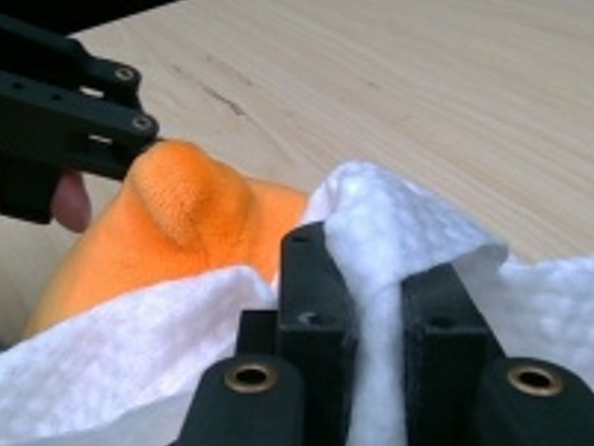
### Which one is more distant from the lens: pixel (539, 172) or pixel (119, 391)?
That's pixel (539, 172).

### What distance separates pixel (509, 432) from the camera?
Roughly 61 millimeters from the viewpoint.

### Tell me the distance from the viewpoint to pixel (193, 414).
62 millimeters from the camera.

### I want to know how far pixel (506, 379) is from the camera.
Roughly 67 millimeters.

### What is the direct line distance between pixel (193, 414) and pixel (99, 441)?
That's roughly 36 millimeters.

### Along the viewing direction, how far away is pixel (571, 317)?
Pixel (571, 317) sits about 104 millimeters away.

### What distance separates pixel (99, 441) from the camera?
It's roughly 91 millimeters from the lens.

